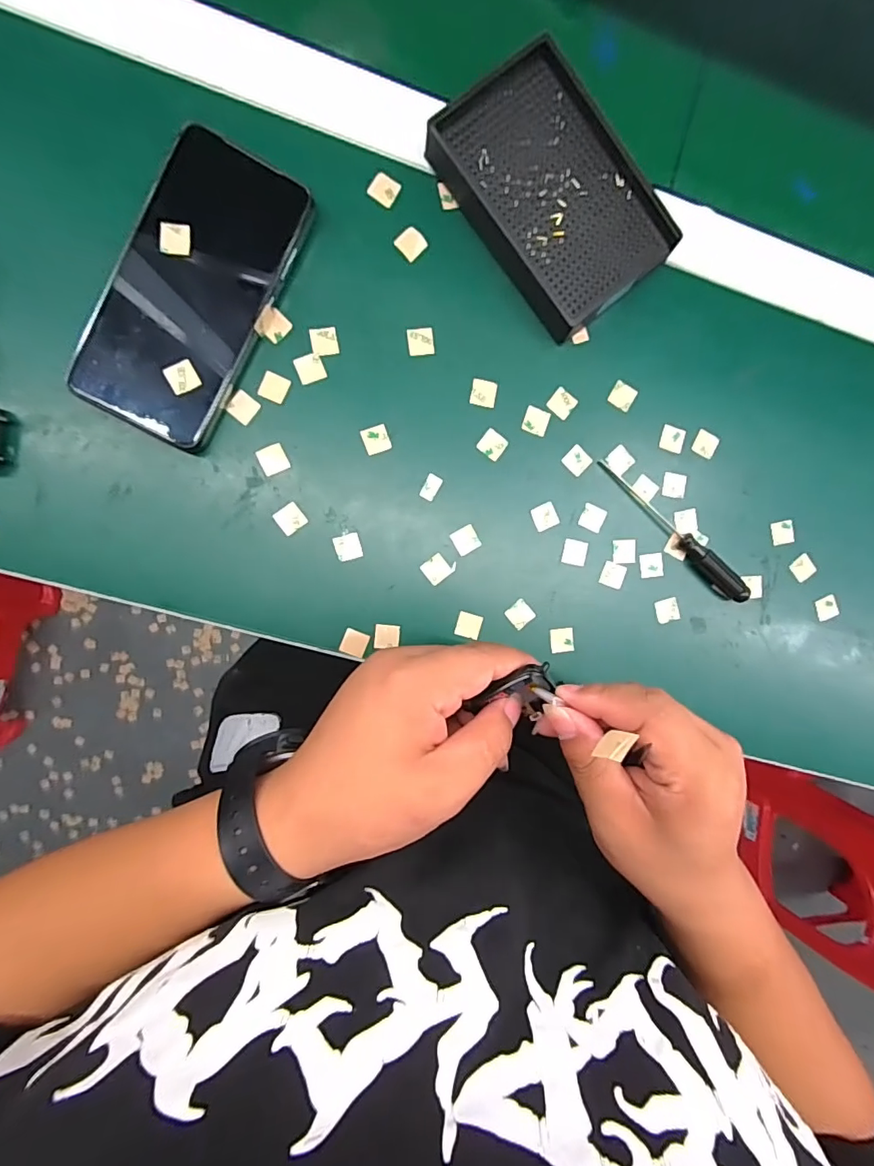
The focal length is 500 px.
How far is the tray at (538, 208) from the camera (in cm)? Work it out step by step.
Opposite edges: (475, 85), (626, 292)
Real size parallel to the image plane: about 15.5 cm
Size in pixels = sqrt((626 - 475)^2 + (292 - 85)^2) = 256 px
Distance from the camera = focal length * real size / size in pixels = 500 * 15.5 / 256 = 30.3 cm
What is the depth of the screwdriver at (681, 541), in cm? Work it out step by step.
Opposite edges: (597, 462), (746, 602)
Real size parallel to the image plane: about 13.5 cm
Size in pixels = sqrt((746 - 597)^2 + (602 - 462)^2) = 204 px
Distance from the camera = focal length * real size / size in pixels = 500 * 13.5 / 204 = 33.1 cm
